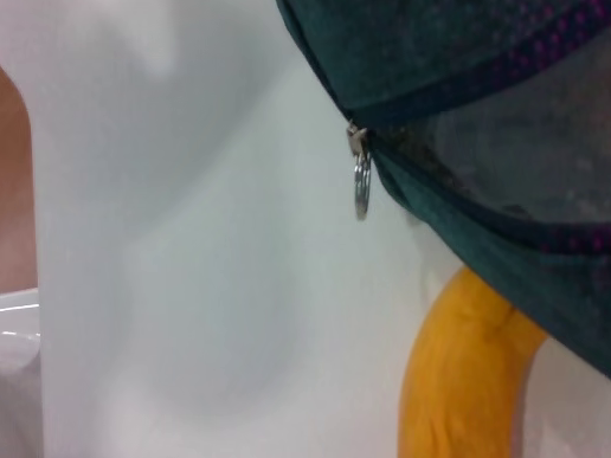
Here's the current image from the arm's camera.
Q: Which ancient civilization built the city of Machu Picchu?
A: Machu Picchu was built by the Inca civilization in the fifteenth century.
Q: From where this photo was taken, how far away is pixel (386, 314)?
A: I'd say 268 millimetres.
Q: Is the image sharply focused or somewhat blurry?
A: The image is somewhat blurry, with soft edges and little fine detail.
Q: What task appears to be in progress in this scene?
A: The task is not clear, although the camera may be positioned for handling the dark zippered fabric item on the white surface.
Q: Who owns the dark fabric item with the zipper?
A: The photo does not show who owns it, so this cannot be determined.
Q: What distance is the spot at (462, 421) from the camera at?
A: I'd estimate 234 millimetres.
